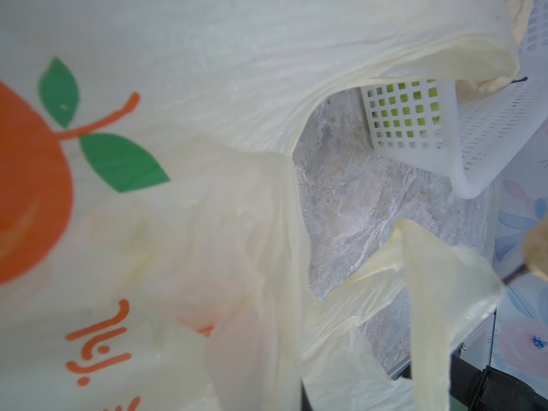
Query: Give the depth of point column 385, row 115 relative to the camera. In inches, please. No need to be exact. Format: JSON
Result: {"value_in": 9}
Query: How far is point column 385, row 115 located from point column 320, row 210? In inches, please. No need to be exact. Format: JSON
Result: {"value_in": 4}
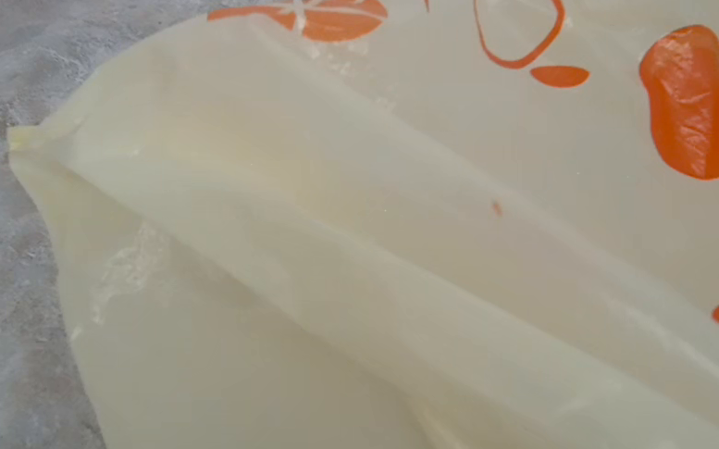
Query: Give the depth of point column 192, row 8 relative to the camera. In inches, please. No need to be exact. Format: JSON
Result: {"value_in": 14}
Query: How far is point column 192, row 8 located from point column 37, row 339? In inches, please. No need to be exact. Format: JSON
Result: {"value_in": 9}
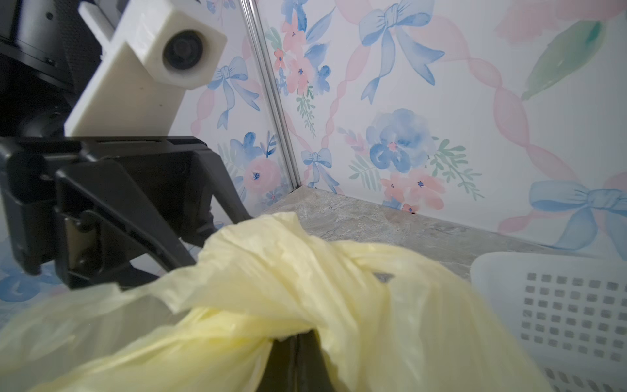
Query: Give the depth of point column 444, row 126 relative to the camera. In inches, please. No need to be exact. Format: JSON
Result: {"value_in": 16}
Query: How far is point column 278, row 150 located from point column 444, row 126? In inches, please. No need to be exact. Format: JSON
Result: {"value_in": 20}
